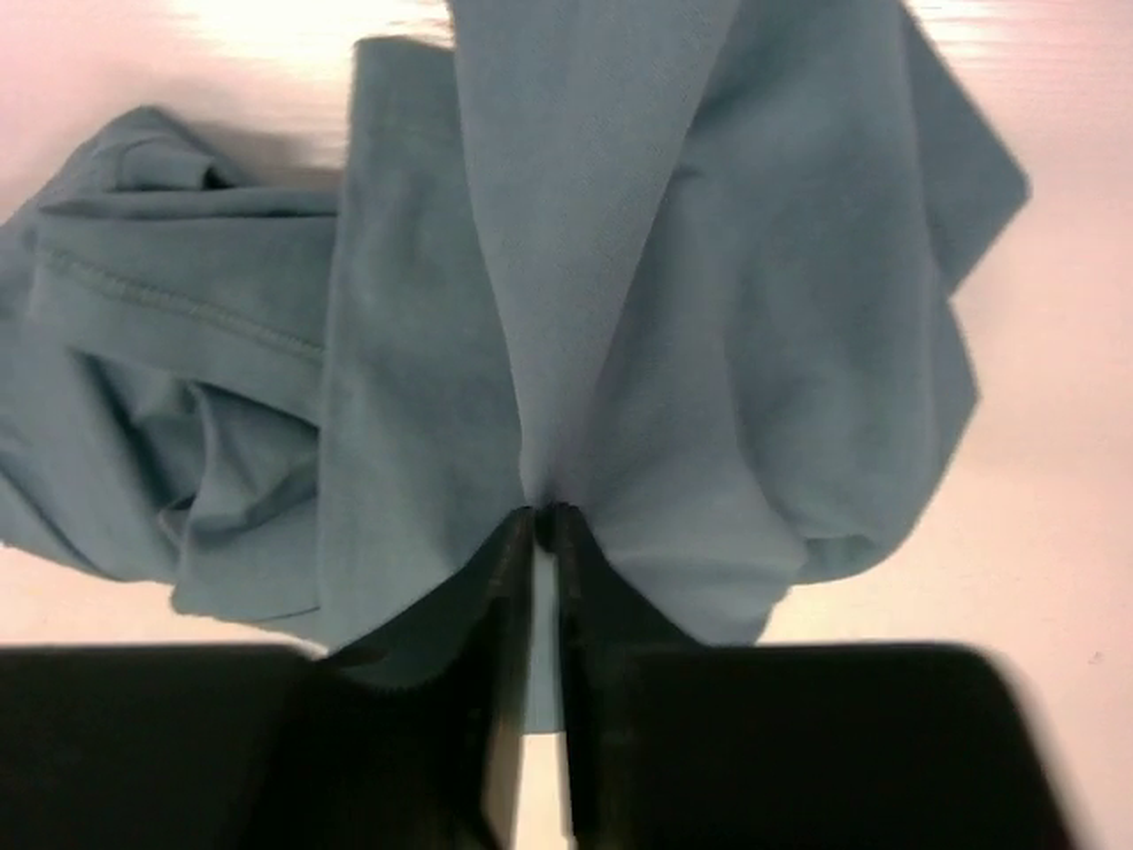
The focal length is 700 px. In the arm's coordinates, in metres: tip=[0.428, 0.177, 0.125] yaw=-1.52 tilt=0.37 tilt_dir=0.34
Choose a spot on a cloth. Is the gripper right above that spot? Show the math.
Cloth: pixel (631, 266)
Where the gripper would land: (552, 489)
Error right in the picture ≈ 0.015 m
Error up in the picture ≈ 0.041 m
Picture right, in the arm's axes = (cos(yaw), sin(yaw)) = (cos(-1.52), sin(-1.52)) = (0.051, -0.999)
Picture up, in the arm's axes = (-sin(yaw), cos(yaw)) = (0.999, 0.051)
Move = error right × picture right + error up × picture up = 0.015 × (0.051, -0.999) + 0.041 × (0.999, 0.051) = (0.042, -0.013) m
Target = tip + move = (0.428, 0.177) + (0.042, -0.013) = (0.470, 0.164) m
Length of the move = √(0.042² + (-0.013)²) = 0.044 m
Lined up (within 0.02 m)? 0.044 ≥ 0.02, so no
